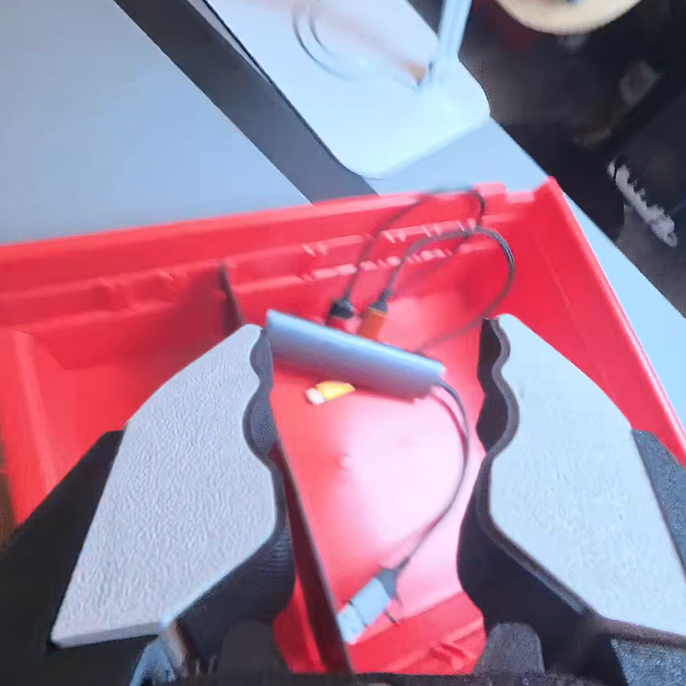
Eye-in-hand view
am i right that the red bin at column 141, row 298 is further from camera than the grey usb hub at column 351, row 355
No.
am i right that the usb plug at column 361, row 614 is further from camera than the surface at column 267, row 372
Yes.
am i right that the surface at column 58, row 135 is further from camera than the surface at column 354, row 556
Yes.
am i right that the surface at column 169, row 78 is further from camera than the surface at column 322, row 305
Yes.
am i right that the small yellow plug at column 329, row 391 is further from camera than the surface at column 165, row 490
Yes.
